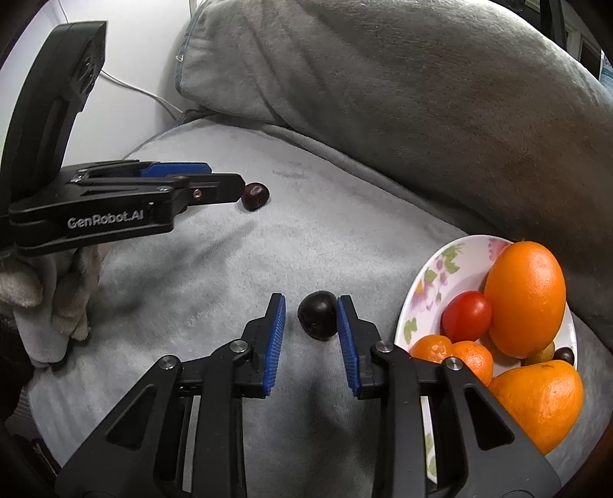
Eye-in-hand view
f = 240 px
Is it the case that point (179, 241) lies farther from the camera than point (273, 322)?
Yes.
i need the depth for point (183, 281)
15.5 centimetres.
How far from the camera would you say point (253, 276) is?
15.8 centimetres.
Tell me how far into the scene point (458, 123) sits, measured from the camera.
12.7 centimetres.
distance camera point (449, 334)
11.4 centimetres.
